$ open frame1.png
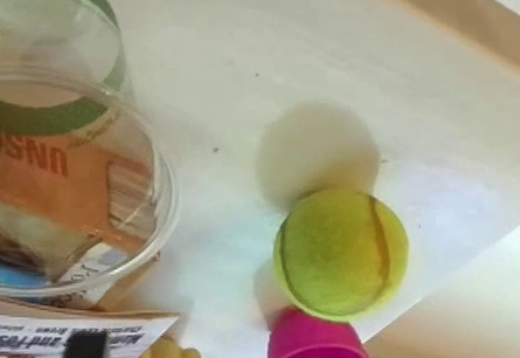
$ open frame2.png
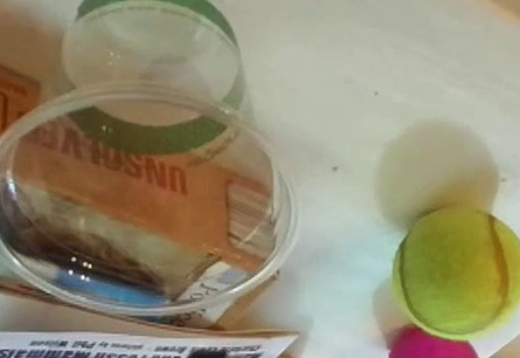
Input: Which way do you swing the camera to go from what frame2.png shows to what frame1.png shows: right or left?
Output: Right.
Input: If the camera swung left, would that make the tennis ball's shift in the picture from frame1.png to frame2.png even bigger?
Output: Yes.
